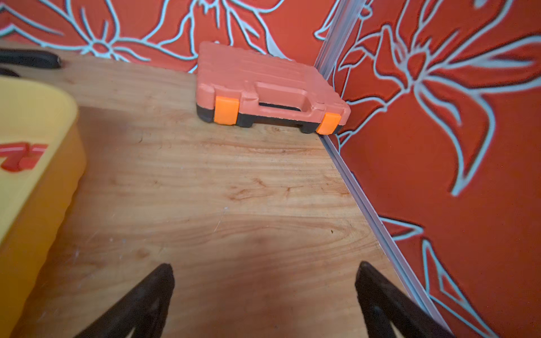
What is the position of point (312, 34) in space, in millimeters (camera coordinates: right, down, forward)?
(112, -283, 441)

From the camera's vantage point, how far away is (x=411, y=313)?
0.063m

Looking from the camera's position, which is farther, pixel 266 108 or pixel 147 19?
pixel 147 19

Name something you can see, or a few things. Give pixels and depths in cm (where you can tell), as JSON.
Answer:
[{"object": "yellow tray", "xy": [35, 205]}, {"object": "shut orange case", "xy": [272, 87], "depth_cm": 33.0}]

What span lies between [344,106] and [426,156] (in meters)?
0.150

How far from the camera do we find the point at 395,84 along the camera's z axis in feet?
1.016

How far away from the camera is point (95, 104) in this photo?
26.2 centimetres

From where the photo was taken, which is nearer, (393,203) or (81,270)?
(81,270)

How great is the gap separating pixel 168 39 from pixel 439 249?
0.558m

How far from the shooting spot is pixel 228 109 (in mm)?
289

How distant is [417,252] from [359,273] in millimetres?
260

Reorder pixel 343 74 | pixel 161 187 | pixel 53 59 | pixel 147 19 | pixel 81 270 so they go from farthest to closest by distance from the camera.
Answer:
pixel 343 74, pixel 147 19, pixel 53 59, pixel 161 187, pixel 81 270

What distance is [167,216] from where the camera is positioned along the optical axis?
0.189 meters

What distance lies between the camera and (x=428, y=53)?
0.873 ft

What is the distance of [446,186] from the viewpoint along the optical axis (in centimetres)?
24.4

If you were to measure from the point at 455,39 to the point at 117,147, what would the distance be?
17.08 inches

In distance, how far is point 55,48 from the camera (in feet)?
1.150

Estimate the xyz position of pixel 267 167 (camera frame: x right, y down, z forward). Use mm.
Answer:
(4, 3, 280)
